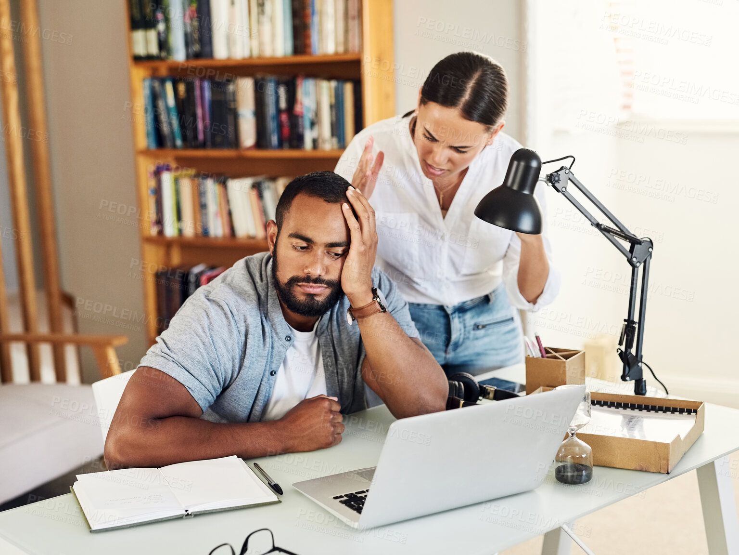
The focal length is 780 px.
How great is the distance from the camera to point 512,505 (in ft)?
4.00

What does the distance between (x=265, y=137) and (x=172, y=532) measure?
216 centimetres

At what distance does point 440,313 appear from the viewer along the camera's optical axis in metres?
2.06

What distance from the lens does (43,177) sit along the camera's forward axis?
3425mm

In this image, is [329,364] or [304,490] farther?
[329,364]

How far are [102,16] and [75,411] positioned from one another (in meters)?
1.89

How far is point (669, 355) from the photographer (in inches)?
153

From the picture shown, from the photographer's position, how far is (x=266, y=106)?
3044mm

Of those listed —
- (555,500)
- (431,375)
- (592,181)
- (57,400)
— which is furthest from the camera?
(592,181)

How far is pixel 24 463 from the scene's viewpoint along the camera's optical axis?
2376mm

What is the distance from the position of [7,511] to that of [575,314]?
2.89 m

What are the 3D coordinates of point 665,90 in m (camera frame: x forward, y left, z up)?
(3.72, -1.41, 0.89)

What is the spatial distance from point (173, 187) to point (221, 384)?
193cm

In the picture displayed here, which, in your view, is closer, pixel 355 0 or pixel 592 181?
pixel 355 0

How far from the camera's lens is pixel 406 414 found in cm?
159

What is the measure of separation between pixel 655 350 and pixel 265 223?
82.3 inches

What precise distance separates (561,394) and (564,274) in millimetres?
2433

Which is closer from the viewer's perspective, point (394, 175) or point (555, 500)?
point (555, 500)

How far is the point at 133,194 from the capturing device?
3.68m

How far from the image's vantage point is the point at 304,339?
64.3 inches

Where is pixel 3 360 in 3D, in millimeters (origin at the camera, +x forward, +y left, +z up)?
(3095, 1453, -327)

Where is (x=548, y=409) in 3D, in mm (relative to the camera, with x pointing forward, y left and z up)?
(1157, -265, -195)

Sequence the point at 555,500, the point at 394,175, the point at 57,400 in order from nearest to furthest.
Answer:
the point at 555,500 → the point at 394,175 → the point at 57,400
